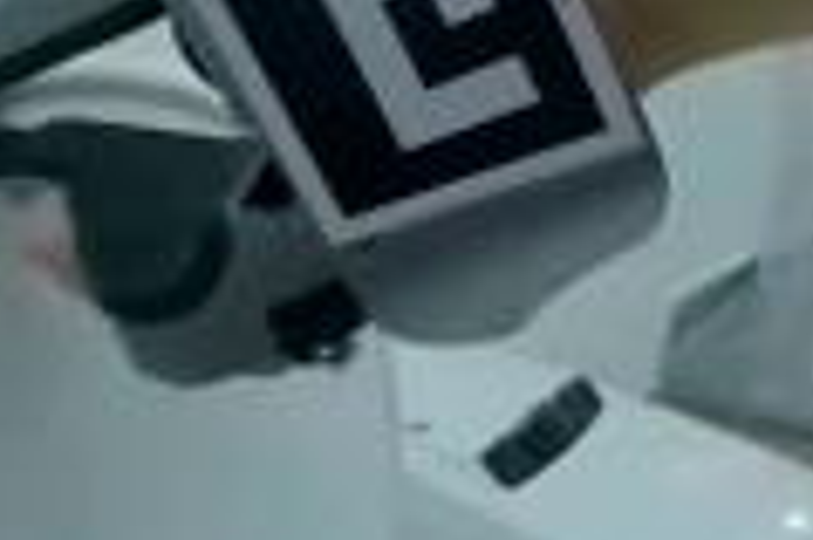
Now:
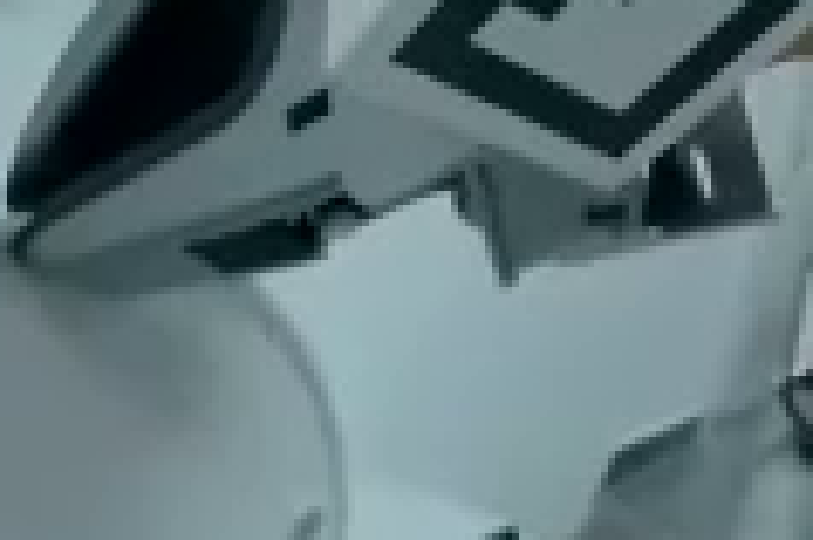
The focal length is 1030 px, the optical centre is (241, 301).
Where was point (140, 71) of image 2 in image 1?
moved
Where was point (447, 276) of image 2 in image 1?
hidden
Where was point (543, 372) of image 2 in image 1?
hidden
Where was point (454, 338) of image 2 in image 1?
hidden
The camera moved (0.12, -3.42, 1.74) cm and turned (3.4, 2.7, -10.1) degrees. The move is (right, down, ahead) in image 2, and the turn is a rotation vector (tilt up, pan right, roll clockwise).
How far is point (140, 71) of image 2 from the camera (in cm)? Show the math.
Same point in image 1: it moved, so can't triangulate
Depth ≈ 24.6 cm
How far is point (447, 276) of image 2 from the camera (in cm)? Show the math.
Same point in image 1: hidden, so can't triangulate
Depth ≈ 117.1 cm
